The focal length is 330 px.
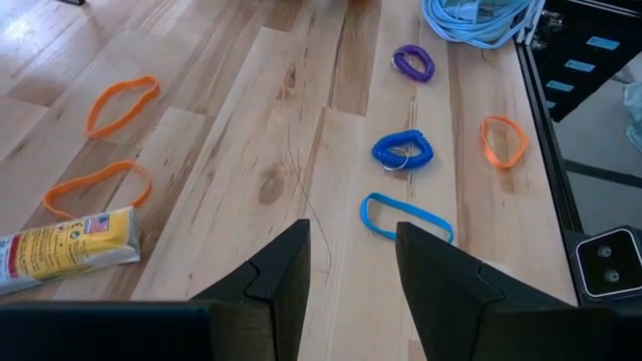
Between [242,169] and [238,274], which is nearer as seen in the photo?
[238,274]

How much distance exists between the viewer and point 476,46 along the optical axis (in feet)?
1.345

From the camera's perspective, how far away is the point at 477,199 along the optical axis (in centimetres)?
28.5

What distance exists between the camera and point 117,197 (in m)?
0.238

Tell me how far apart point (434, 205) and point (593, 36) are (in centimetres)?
46.6

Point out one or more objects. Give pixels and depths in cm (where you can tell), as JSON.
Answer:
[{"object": "purple coil", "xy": [413, 61], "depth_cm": 37.5}, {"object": "blue coil", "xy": [402, 151], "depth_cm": 29.9}, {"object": "yellow packet", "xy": [64, 247], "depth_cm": 19.3}, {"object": "blue band", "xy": [407, 217]}]

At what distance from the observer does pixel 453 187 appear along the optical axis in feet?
0.945

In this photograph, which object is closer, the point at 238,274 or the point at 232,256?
the point at 238,274

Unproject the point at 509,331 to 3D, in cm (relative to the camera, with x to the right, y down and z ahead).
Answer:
(2.9, 2.4, 5.1)

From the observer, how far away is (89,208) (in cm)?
23.1

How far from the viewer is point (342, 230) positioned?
0.251 m

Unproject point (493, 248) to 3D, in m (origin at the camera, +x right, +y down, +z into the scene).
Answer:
(0.137, 0.053, 0.261)

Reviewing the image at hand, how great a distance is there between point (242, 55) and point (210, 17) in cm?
7.3

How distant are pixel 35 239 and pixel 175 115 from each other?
5.38 inches

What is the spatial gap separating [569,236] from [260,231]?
0.852 feet

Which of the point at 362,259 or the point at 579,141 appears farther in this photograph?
the point at 579,141

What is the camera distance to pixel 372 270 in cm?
23.8

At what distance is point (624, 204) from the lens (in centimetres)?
148.3
